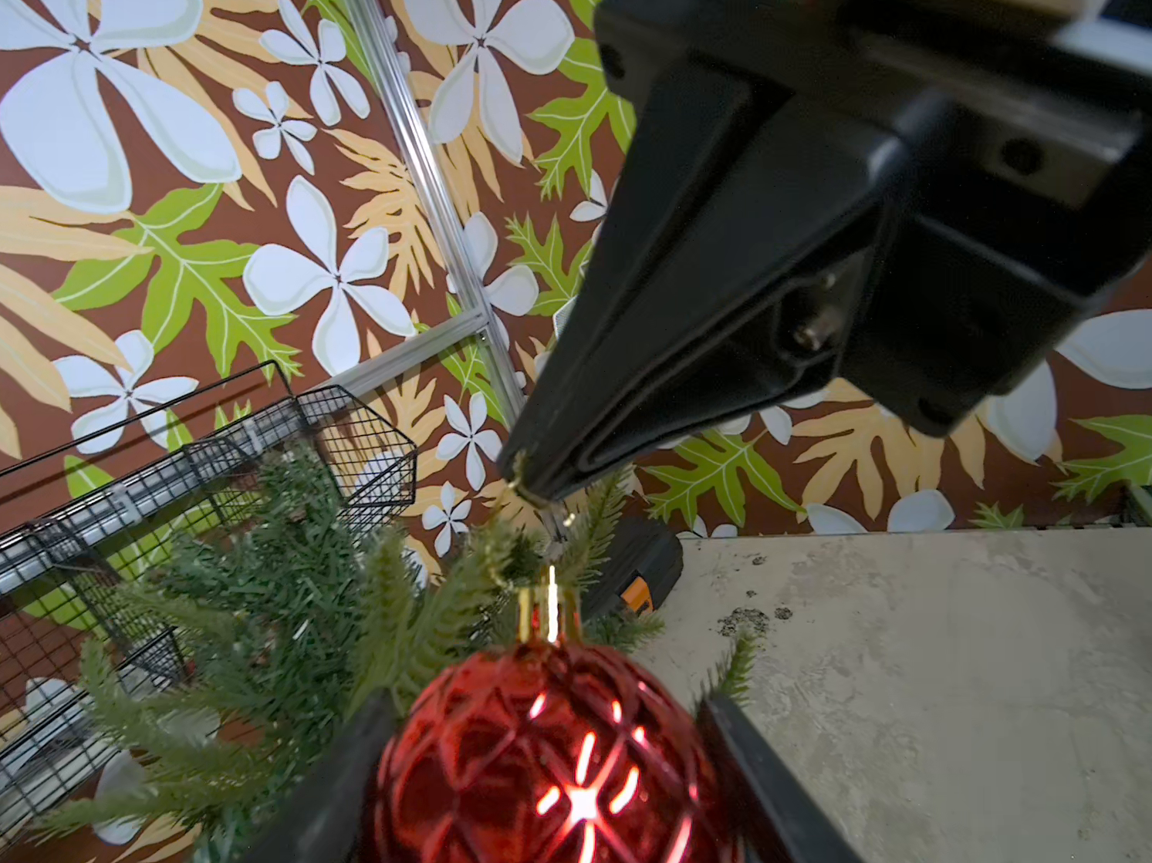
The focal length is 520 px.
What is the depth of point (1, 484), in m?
0.378
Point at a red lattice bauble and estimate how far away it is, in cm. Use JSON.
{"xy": [548, 773], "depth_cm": 6.2}
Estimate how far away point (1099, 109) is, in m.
0.071
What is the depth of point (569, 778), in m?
0.062
